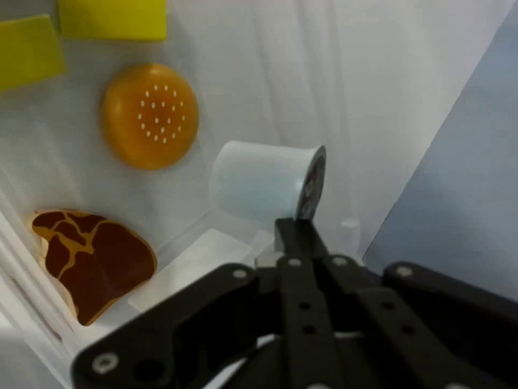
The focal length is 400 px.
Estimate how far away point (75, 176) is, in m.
0.245
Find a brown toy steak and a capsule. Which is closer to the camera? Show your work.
Brown toy steak: at (94, 259), depth ~ 24.7 cm
Capsule: at (256, 181), depth ~ 17.9 cm
Comparison: 17.9 < 24.7
Answer: capsule
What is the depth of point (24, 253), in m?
0.234
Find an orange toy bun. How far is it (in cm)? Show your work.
Pixel: (150, 115)
Edge pixels: (149, 63), (149, 169)
Size in the image = 169 - 63 = 106 px
Physical size ~ 6.9 cm
Distance from the camera = focal length * physical size / size in the image = 400 * 6.9 / 106 = 26.0 cm
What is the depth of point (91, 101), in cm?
24.2
